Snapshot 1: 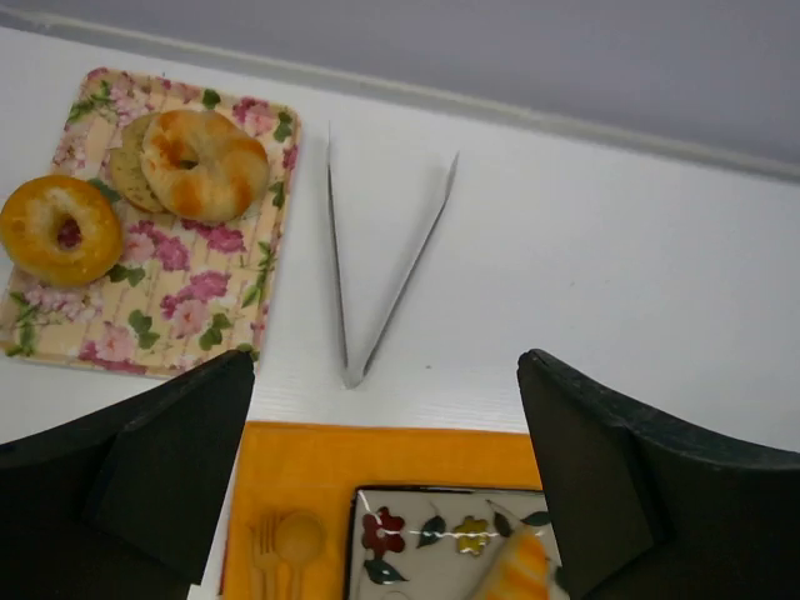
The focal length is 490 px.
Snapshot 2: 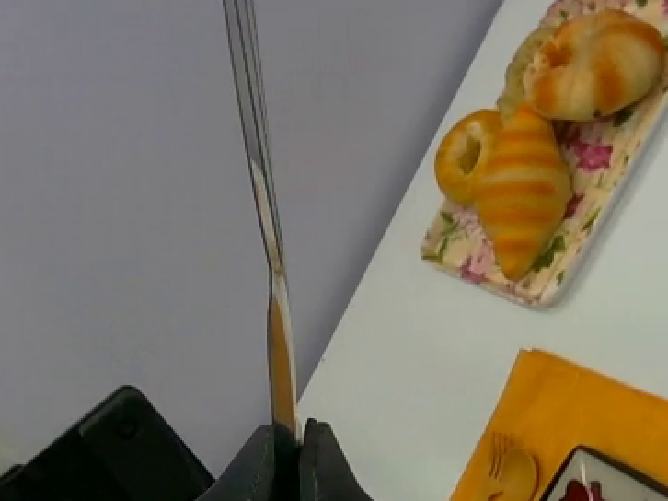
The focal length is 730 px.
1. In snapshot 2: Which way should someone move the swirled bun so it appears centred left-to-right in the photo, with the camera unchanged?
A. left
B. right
A
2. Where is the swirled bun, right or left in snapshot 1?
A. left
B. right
A
